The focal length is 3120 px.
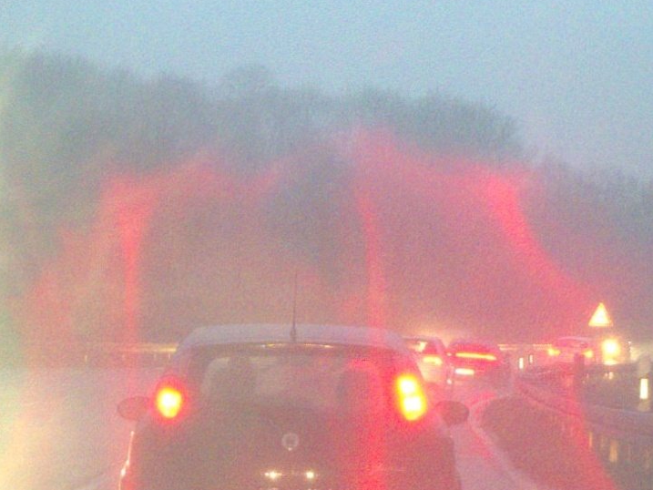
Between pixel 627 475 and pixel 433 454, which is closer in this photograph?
pixel 433 454

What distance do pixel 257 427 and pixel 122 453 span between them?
23.7 inches

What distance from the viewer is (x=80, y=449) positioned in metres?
13.6

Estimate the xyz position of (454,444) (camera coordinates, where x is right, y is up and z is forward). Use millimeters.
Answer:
(568, -875, 13805)

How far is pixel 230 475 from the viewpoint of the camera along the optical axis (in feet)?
45.1

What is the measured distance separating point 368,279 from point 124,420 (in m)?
1.25

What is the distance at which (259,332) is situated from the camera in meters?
13.8

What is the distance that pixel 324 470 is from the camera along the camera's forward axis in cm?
1369

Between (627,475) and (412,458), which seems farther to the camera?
(627,475)

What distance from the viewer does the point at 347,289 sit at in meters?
13.8

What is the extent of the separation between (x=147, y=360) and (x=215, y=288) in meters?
0.47

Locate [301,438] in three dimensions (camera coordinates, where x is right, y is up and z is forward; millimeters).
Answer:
(-106, -847, 13724)

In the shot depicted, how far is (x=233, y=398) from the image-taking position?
1376 cm

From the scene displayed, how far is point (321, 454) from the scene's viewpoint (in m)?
13.7

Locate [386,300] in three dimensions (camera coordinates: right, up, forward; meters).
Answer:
(0.27, -0.24, 13.81)

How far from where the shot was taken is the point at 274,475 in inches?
539

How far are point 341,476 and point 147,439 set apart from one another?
2.85ft

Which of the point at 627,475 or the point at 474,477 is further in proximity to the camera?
the point at 627,475

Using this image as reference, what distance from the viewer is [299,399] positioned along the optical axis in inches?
541

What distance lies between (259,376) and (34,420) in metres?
1.04

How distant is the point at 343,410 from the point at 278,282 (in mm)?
638
